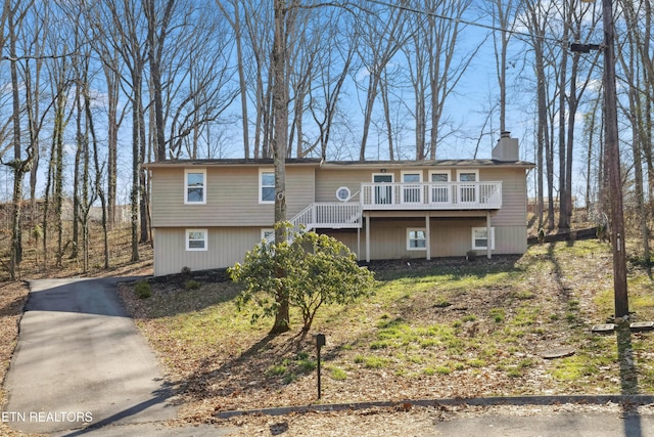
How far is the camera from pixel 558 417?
6.26m

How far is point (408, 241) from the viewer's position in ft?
71.9

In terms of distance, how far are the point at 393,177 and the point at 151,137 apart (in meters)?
18.6

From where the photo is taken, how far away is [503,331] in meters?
10.5

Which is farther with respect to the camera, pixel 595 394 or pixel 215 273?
pixel 215 273

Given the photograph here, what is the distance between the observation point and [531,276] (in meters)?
15.6

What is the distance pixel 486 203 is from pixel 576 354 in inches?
466

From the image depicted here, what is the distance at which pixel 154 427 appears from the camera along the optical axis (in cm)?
689

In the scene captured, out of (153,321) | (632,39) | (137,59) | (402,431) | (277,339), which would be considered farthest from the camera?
(137,59)

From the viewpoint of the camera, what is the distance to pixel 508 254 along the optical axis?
21.3m

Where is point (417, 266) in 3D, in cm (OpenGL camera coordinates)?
(339, -180, -1939)

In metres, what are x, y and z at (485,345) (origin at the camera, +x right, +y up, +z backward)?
(2.97, -2.37, -9.68)

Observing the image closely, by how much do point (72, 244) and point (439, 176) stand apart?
2043cm

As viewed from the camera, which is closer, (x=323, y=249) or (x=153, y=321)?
(x=323, y=249)

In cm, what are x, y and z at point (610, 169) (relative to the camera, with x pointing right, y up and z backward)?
(536, 93, -980)

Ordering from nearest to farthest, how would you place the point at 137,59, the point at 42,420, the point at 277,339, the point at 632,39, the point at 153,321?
1. the point at 42,420
2. the point at 277,339
3. the point at 153,321
4. the point at 632,39
5. the point at 137,59

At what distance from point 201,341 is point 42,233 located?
67.0ft

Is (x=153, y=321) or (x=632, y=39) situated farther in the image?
(x=632, y=39)

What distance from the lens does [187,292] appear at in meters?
17.7

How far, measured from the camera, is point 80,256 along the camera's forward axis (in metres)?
28.3

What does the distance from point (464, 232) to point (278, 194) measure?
39.3 ft

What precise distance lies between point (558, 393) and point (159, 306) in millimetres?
12376

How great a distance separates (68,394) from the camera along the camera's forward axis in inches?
327
